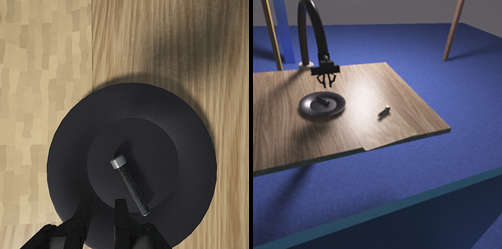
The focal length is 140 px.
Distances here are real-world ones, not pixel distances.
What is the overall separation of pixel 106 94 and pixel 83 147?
3.00 inches

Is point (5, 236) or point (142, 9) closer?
point (5, 236)

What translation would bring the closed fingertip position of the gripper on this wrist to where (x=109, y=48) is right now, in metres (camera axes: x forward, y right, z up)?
(0.100, -0.006, 0.177)

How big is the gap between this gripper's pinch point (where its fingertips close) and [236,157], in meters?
0.202

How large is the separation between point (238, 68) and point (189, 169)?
0.580 ft

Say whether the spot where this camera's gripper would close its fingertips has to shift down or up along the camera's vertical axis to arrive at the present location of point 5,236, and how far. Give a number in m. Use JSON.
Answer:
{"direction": "down", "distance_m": 0.074}

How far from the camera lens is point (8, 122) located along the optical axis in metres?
0.190

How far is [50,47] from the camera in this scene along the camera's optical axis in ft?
0.674

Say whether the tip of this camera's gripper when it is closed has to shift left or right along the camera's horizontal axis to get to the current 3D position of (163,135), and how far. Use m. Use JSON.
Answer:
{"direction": "right", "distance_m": 0.070}

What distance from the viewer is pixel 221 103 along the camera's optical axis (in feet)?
0.701

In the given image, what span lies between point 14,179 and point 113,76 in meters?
0.189

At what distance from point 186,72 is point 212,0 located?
13.6 cm

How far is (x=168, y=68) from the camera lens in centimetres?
21.5

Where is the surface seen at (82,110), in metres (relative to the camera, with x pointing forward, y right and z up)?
(0.185, -0.055, 0.018)

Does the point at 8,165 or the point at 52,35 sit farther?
the point at 52,35

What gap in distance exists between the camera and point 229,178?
0.202m

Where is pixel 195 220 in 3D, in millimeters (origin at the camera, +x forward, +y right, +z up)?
(178, 88, -120)

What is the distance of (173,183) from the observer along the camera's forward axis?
0.191 m

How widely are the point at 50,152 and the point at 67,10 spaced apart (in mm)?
210

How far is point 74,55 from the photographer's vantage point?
0.206 m

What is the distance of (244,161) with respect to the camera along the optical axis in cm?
20.6

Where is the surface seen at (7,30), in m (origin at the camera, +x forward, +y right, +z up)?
(0.204, -0.167, 0.135)

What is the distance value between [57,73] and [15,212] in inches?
7.39

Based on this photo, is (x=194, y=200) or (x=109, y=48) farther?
(x=109, y=48)

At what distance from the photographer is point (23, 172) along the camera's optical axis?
7.25 inches
